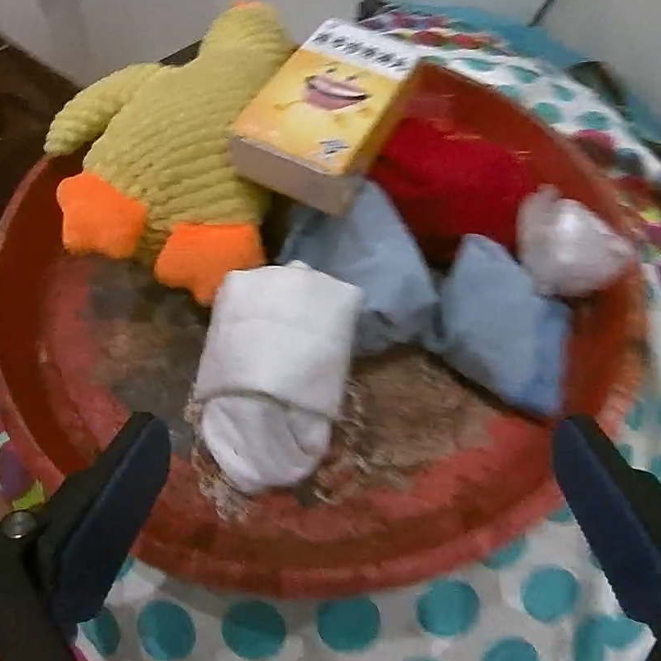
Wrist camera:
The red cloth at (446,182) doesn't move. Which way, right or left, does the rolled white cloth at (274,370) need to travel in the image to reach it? Right
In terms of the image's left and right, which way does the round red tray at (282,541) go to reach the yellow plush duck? Left
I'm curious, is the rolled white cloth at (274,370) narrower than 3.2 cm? Nope
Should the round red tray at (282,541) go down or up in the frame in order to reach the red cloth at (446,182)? Up
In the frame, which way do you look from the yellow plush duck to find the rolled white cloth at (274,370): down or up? Down
